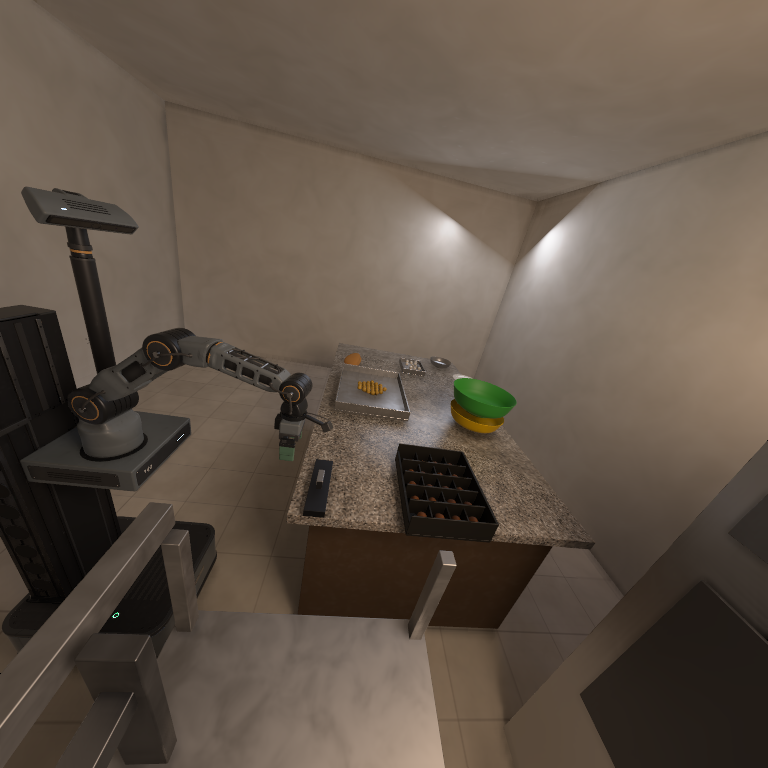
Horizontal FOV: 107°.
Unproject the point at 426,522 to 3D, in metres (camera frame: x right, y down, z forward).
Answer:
(0.137, 0.445, 0.900)

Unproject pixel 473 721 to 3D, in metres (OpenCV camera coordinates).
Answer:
(0.357, 1.348, 1.119)

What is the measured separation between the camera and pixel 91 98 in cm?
215.0

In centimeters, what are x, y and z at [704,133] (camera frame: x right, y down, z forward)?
(176.9, -138.2, 154.6)

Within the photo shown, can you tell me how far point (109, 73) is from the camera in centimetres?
225.5

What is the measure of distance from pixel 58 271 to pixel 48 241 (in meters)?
0.21

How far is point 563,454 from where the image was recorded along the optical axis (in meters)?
2.37

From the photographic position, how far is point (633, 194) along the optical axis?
83.11 inches

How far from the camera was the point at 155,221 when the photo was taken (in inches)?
117.48

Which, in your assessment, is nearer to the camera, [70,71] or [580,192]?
[70,71]

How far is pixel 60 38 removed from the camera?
1893 mm

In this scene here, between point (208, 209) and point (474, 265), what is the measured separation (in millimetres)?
3216

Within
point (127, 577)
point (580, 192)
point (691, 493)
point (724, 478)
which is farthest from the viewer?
point (580, 192)

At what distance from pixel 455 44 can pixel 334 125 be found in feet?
5.15

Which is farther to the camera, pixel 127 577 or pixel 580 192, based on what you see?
pixel 580 192

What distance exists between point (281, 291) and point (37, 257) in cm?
199.8

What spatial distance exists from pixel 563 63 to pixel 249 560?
2.88 meters

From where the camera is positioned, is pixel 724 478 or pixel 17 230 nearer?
pixel 724 478

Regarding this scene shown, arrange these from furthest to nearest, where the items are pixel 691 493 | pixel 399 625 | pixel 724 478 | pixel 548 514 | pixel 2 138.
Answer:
pixel 2 138, pixel 691 493, pixel 724 478, pixel 548 514, pixel 399 625

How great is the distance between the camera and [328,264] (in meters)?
3.49

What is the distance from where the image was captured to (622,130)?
5.499 ft

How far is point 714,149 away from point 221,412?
3937 millimetres

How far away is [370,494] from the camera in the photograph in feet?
3.45
